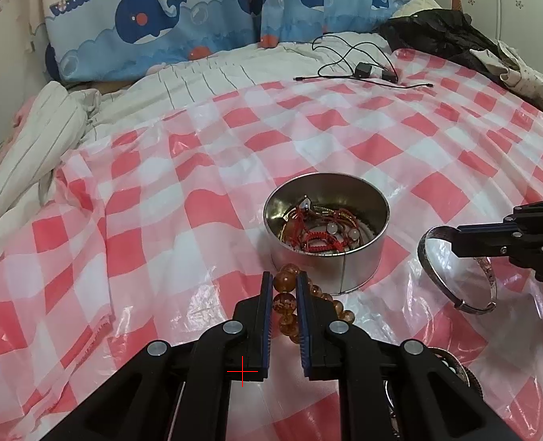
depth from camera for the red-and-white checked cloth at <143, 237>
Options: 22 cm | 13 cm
22 cm
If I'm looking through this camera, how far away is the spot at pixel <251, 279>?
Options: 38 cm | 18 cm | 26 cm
18 cm
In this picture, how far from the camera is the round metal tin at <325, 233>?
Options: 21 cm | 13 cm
21 cm
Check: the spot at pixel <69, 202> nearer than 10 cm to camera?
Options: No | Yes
No
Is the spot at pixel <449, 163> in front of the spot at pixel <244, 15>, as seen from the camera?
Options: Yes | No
Yes
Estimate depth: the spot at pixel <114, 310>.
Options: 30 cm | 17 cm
17 cm
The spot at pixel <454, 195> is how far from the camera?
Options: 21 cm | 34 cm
21 cm
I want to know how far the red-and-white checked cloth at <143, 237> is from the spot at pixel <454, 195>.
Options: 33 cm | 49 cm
33 cm
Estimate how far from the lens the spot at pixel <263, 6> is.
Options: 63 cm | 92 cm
63 cm
